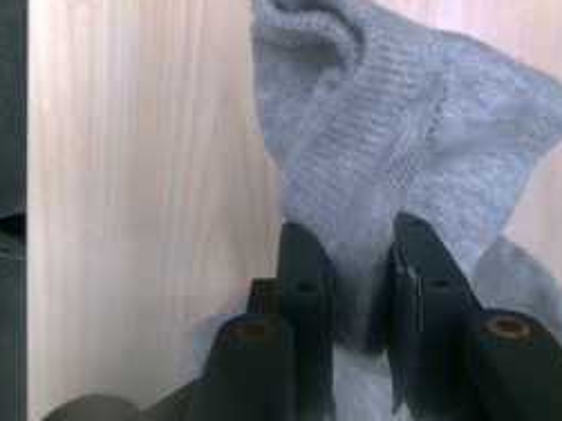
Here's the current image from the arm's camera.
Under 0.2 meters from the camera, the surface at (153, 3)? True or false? True.
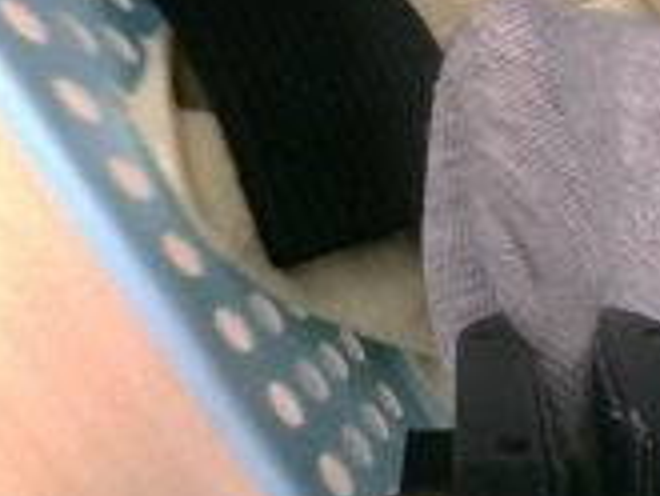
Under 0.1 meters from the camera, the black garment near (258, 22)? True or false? False.
